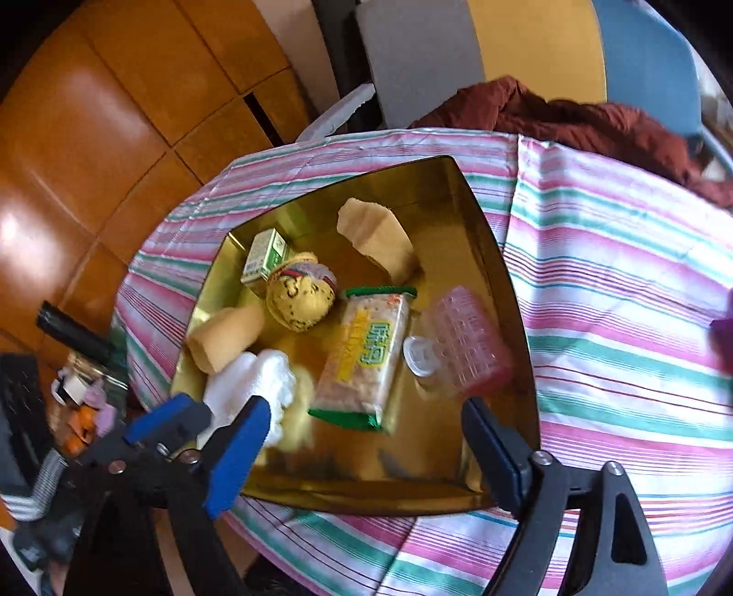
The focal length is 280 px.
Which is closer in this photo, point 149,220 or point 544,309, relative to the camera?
point 544,309

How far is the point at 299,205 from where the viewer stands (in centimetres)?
29.2

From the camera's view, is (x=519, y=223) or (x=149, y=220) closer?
(x=519, y=223)

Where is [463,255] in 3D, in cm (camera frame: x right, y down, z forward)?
(8.6, -5.7, 23.1)

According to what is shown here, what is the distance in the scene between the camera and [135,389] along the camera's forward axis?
0.322 meters

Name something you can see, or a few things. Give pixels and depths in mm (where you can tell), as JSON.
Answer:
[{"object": "striped tablecloth", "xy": [619, 321]}, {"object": "green-edged cracker pack", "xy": [367, 353], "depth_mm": 193}, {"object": "gold tray", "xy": [481, 239]}, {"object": "yellow plush toy", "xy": [300, 297], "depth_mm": 217}, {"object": "pink clear box", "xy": [462, 349]}]

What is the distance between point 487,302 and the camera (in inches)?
7.86

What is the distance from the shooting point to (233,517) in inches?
6.93

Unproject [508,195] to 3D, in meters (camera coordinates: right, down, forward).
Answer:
(0.151, -0.133, 0.249)

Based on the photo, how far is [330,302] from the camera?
0.239m

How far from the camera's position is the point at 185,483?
0.060 m

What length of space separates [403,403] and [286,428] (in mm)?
97

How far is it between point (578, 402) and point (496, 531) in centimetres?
10.0

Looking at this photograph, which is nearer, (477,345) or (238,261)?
(477,345)

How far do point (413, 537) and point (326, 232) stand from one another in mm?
307

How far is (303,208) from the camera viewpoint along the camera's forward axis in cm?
29.6

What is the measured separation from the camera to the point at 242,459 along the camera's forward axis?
86mm

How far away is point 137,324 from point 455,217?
0.557 metres
